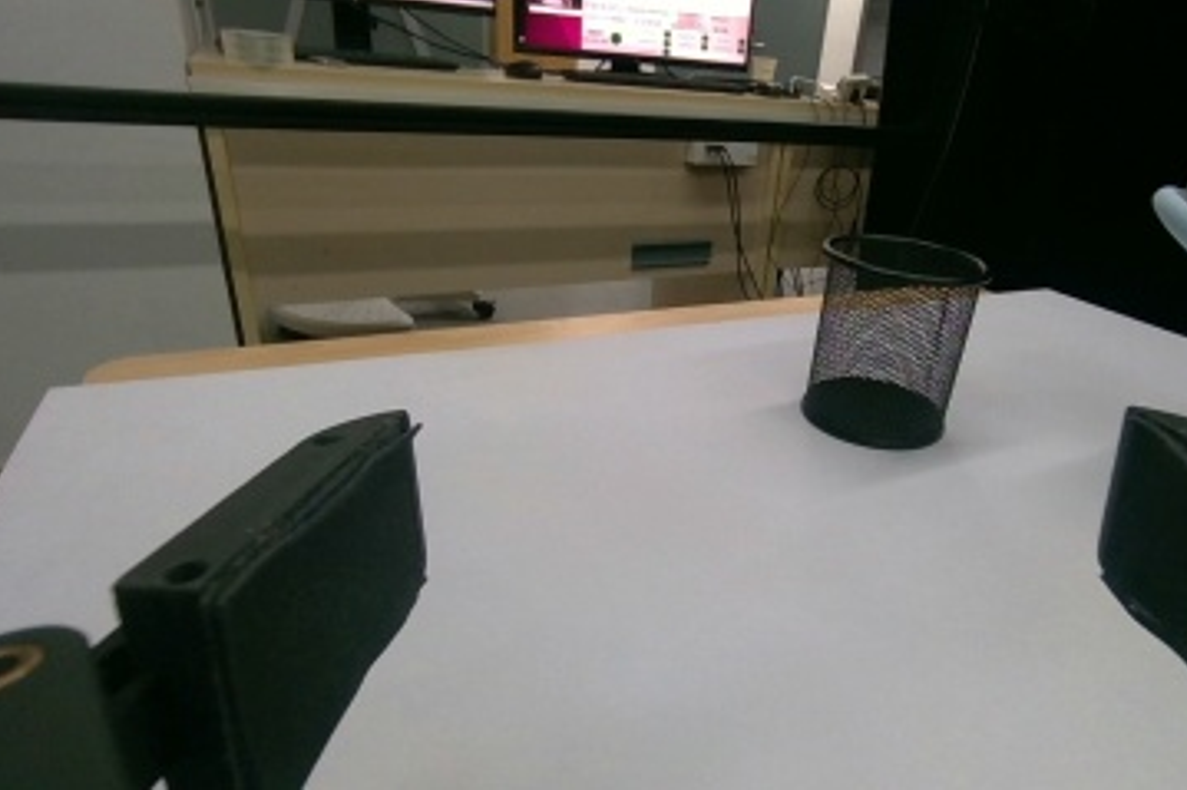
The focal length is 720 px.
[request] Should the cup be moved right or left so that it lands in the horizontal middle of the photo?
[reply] left
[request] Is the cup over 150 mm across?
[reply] no
